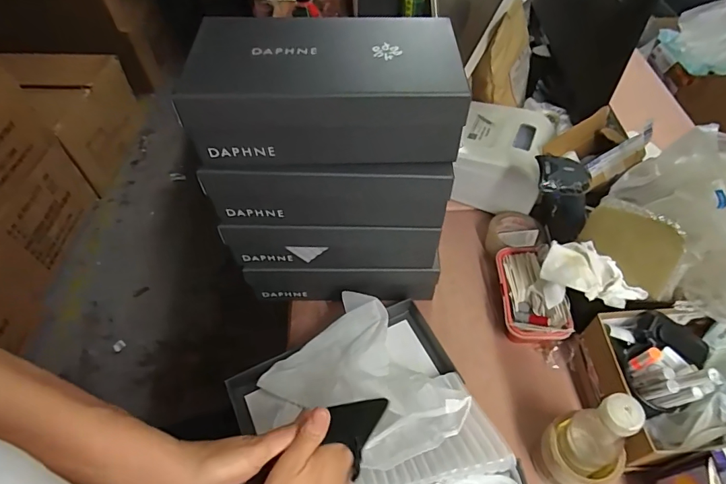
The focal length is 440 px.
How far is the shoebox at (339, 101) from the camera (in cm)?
51.8
